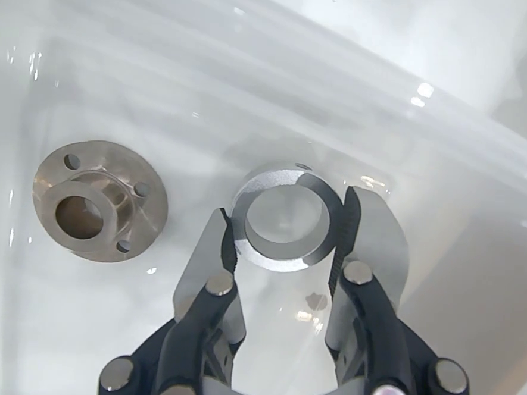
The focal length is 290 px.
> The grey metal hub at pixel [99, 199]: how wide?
roughly 5.6 cm
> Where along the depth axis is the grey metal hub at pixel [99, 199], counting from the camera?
roughly 11.8 cm
